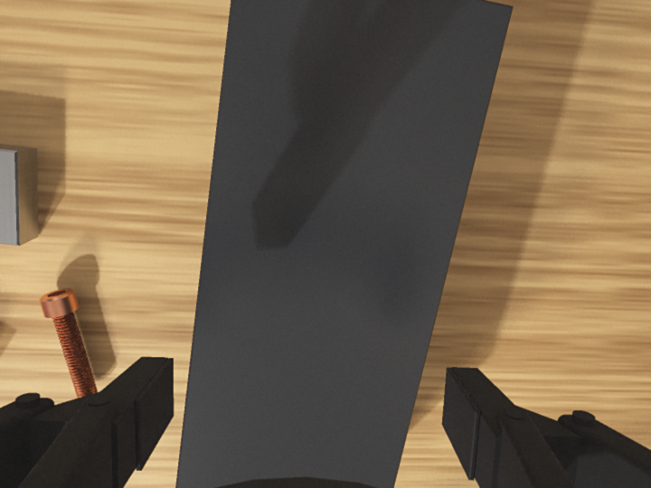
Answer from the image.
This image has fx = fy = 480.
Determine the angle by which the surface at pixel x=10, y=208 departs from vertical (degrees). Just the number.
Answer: 90
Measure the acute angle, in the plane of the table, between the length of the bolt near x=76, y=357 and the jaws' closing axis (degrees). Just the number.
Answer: 80
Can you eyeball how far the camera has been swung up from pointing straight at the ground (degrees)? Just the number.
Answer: 16
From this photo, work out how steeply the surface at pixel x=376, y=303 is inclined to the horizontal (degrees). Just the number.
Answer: 0
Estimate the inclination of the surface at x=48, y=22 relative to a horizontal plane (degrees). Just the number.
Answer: 0
